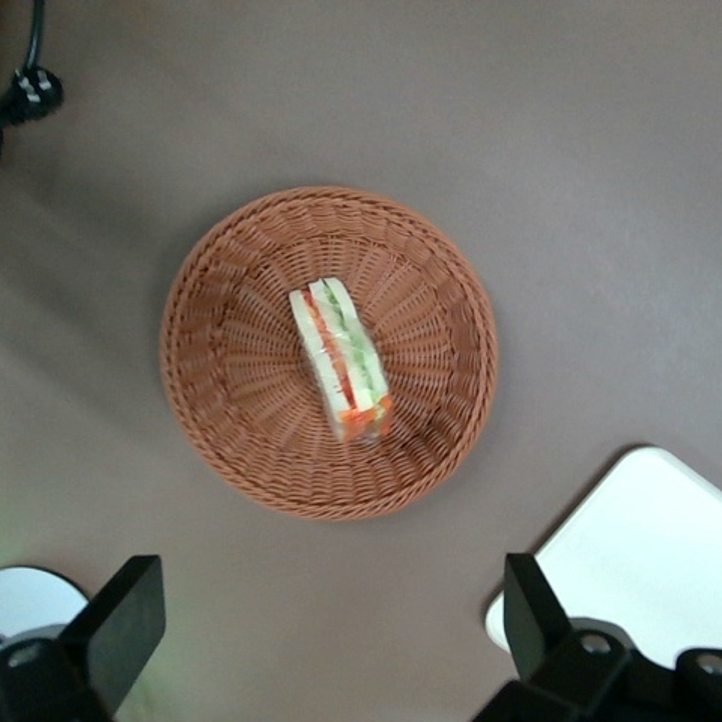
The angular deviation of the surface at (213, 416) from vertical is 32°.
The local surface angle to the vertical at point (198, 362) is 32°.
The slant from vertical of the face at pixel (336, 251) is 88°.
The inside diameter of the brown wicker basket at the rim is 10.8 inches.
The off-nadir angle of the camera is 14°.
